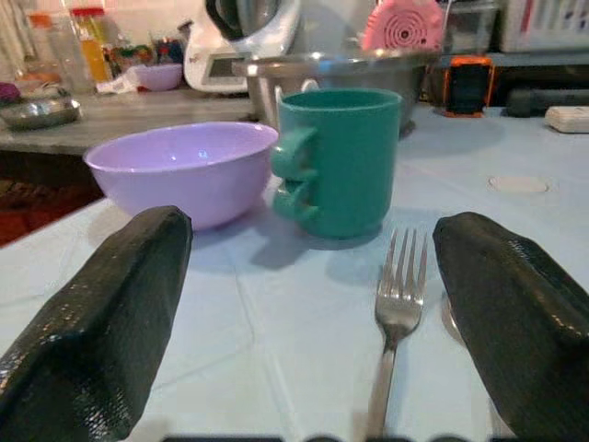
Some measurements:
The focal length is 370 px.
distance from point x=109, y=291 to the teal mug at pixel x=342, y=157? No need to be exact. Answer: 17 cm
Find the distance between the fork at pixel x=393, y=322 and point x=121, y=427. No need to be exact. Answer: 14 cm
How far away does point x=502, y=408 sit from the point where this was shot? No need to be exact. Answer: 7 cm
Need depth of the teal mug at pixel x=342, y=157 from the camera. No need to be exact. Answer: 22 cm
